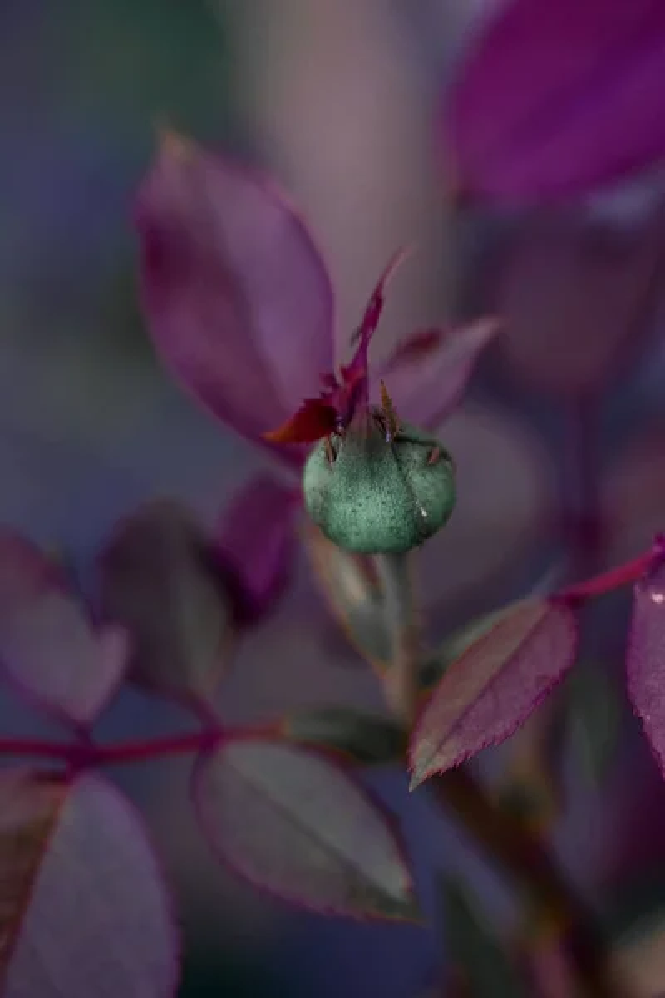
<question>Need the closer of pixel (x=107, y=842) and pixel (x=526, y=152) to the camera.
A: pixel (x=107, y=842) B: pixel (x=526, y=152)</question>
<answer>A</answer>
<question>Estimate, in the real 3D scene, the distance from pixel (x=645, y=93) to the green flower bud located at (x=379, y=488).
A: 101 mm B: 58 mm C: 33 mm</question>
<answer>B</answer>
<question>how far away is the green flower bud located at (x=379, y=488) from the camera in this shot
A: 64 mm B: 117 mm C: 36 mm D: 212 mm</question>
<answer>B</answer>
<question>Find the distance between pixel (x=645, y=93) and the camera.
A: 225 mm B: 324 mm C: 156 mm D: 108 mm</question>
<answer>C</answer>
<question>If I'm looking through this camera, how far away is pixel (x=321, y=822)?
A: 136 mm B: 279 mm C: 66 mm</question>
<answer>A</answer>
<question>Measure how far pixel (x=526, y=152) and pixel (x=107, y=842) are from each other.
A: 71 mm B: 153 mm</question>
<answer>A</answer>
